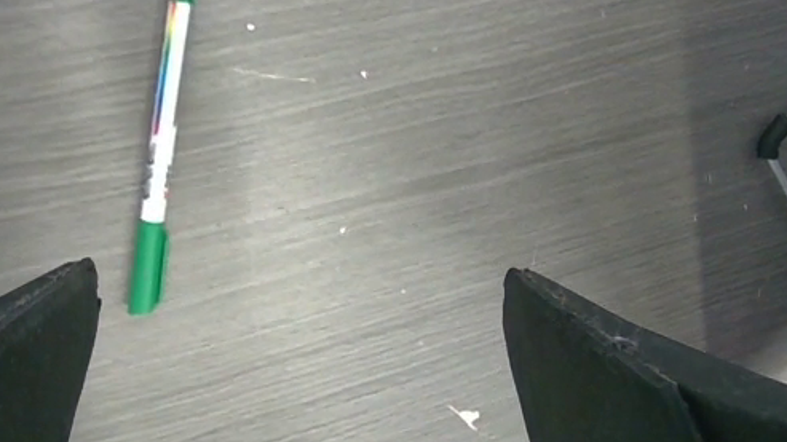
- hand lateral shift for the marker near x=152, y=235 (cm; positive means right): -7
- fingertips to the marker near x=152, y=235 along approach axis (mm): 98
